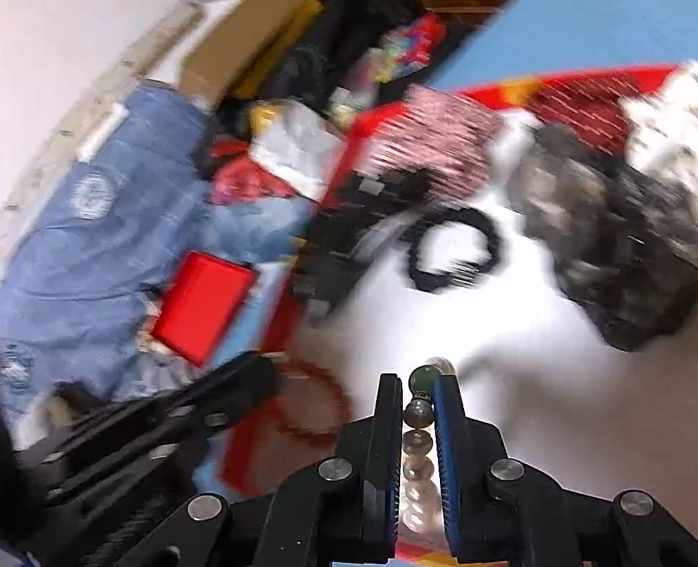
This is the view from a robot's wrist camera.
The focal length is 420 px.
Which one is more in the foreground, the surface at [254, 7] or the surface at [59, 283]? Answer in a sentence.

Out of the surface at [254, 7] and the surface at [59, 283], closest to the camera is the surface at [254, 7].

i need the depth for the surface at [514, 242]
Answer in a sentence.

The surface at [514, 242] is at a depth of 19.8 centimetres.

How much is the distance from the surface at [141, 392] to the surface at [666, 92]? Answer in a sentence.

The segment joining the surface at [141, 392] and the surface at [666, 92] has a length of 117.1 centimetres.

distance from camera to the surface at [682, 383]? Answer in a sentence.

From where the picture was taken, the surface at [682, 383] is about 12.1 centimetres away.

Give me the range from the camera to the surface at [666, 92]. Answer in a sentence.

Along the camera's viewing axis, the surface at [666, 92] is 15.1 centimetres out.

